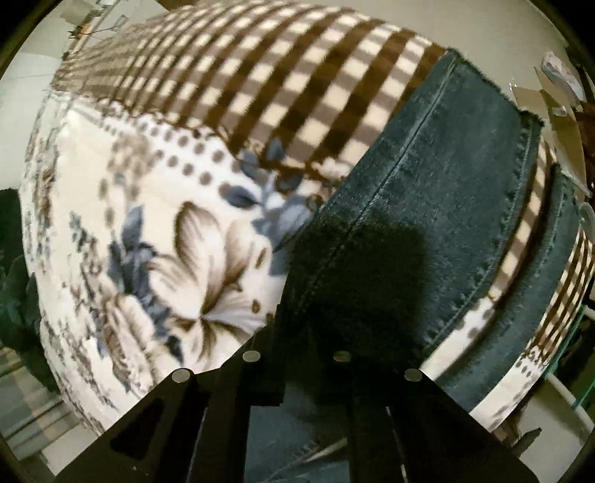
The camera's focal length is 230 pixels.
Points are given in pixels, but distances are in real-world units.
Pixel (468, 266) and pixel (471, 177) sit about 0.047 m from each other.
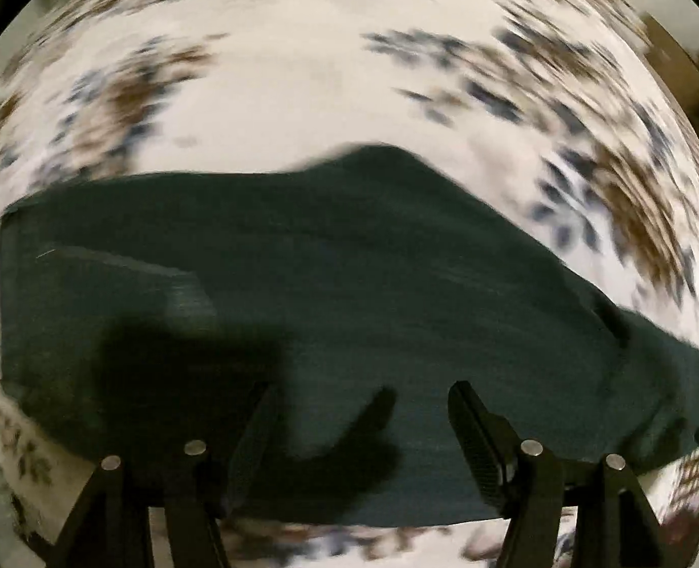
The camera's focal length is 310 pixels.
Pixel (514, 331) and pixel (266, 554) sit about 0.200 m from each other.
